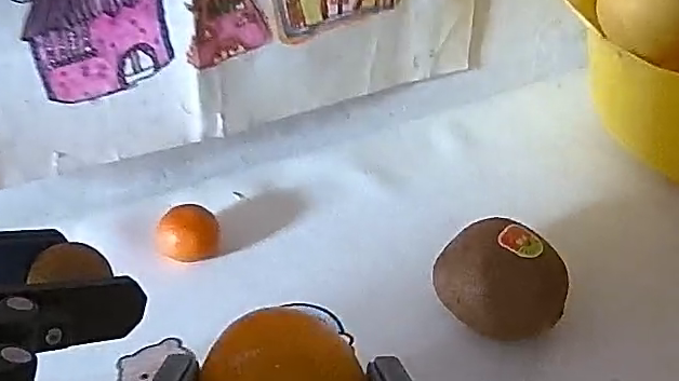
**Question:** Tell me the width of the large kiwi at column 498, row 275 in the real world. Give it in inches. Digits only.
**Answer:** 2.5

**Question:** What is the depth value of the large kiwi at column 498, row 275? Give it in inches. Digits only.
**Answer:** 14.2

